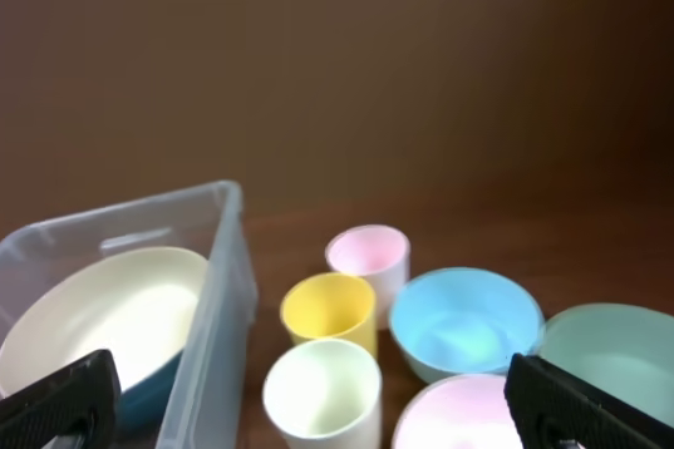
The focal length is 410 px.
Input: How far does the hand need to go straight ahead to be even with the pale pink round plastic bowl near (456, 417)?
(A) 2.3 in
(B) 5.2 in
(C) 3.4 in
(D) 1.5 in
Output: B
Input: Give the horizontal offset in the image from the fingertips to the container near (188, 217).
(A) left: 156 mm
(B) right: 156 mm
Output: A
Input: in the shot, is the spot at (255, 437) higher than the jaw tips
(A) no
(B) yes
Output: A
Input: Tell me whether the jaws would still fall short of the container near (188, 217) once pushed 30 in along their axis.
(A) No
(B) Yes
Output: A
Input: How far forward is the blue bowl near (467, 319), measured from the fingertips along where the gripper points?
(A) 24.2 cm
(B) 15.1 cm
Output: A
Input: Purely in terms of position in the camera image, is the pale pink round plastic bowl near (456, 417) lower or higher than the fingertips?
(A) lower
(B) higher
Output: A
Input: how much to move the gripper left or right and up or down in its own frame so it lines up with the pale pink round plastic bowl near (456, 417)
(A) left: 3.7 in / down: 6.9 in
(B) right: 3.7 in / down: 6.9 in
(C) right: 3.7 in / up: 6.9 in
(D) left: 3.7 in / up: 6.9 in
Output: B
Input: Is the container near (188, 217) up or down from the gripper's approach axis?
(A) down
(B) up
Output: A
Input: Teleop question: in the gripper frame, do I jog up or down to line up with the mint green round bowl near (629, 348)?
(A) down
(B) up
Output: A
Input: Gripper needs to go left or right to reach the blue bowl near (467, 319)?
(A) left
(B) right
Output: B
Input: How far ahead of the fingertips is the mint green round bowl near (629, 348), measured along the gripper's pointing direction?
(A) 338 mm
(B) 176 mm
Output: B
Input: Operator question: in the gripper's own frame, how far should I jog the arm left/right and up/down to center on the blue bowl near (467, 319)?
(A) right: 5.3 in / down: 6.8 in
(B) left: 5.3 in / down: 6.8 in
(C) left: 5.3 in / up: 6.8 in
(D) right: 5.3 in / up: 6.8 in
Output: A
